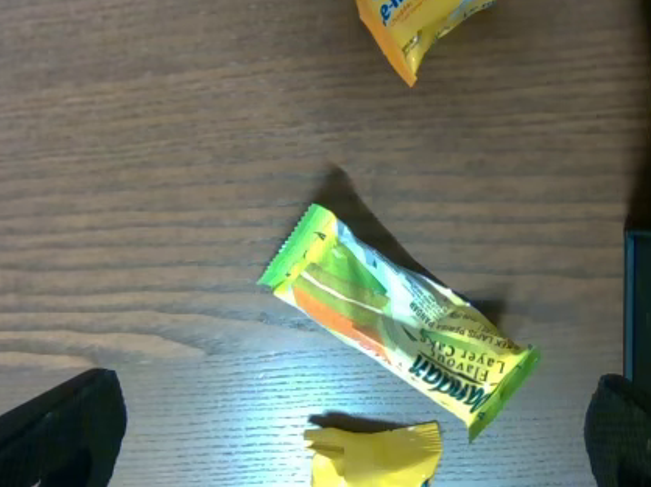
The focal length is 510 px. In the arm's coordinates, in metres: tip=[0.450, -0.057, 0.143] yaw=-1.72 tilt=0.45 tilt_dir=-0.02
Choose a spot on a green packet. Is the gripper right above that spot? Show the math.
Green packet: at (387, 310)
Going straight down, the gripper lands at: (366, 295)
Error right in the picture: about 0.009 m
Error up in the picture: about -0.008 m
Picture right, in the arm's axes = (cos(yaw), sin(yaw)) = (cos(-1.72), sin(-1.72)) = (-0.149, -0.989)
Picture up, in the arm's axes = (-sin(yaw), cos(yaw)) = (0.989, -0.149)
Move = error right * picture right + error up * picture up = 0.009 * (-0.149, -0.989) + (-0.008) * (0.989, -0.149) = (-0.009, -0.008) m
Goal = tip + move = (0.450, -0.057) + (-0.009, -0.008) = (0.441, -0.065) m
Length of the move = sqrt((-0.009)^2 + (-0.008)^2) = 0.012 m
Lined up (within 0.02 m)? 0.012 < 0.02, so yes
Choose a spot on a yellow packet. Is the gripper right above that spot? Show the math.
Yellow packet: at (369, 465)
Going straight down, the gripper lands at: (366, 295)
Error right in the picture: about 0.003 m
Error up in the picture: about -0.078 m
Picture right, in the arm's axes = (cos(yaw), sin(yaw)) = (cos(-1.72), sin(-1.72)) = (-0.149, -0.989)
Picture up, in the arm's axes = (-sin(yaw), cos(yaw)) = (0.989, -0.149)
Move = error right * picture right + error up * picture up = 0.003 * (-0.149, -0.989) + (-0.078) * (0.989, -0.149) = (-0.078, 0.009) m
Goal = tip + move = (0.450, -0.057) + (-0.078, 0.009) = (0.372, -0.048) m
Length of the move = sqrt((-0.078)^2 + 0.009^2) = 0.079 m
Lined up (within 0.02 m)? 0.079 >= 0.02, so no
